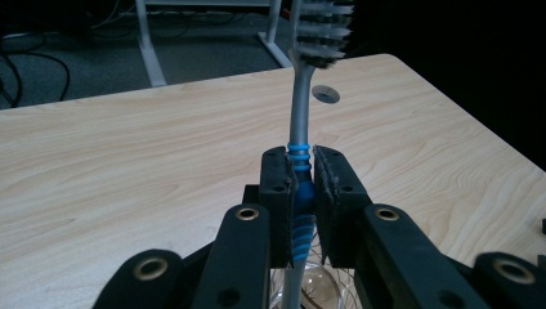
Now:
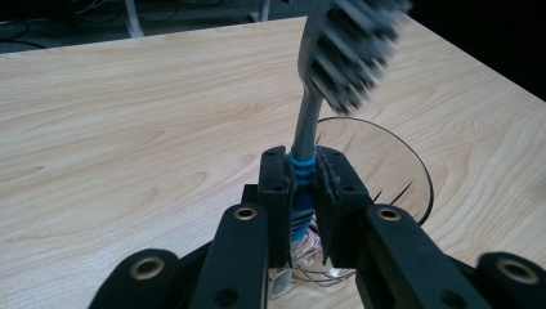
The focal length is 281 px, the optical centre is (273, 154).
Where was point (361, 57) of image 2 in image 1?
moved
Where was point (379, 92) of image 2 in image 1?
[373, 146]
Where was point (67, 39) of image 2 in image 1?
[81, 52]
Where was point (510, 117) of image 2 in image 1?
[492, 173]
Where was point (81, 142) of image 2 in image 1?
[107, 195]
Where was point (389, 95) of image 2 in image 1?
[382, 150]
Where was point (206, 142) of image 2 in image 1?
[216, 196]
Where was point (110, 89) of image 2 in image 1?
[131, 141]
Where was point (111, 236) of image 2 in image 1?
hidden
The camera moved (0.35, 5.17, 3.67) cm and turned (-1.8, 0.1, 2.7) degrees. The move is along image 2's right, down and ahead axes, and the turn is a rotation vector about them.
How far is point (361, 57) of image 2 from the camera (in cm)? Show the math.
Same point in image 1: it moved, so can't triangulate
Depth ≈ 7.0 cm
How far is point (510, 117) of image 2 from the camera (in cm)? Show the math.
Same point in image 1: (492, 173)
Lens distortion: small
Corrected for the turn = (492, 173) rotated by (1.8, -0.1, -2.7) degrees = (491, 154)
Disparity in y = 154 − 117 = 37 px
Pixels from centre = 154 − 154 = 0 px
Depth = (focal length × move down − pixels from centre × move ahead) ÷ disparity = (281 × 5.17 − 0 × 3.67) ÷ 37 = (1452.77 − 0) ÷ 37 = 1452.77 ÷ 37 = 39.3 cm
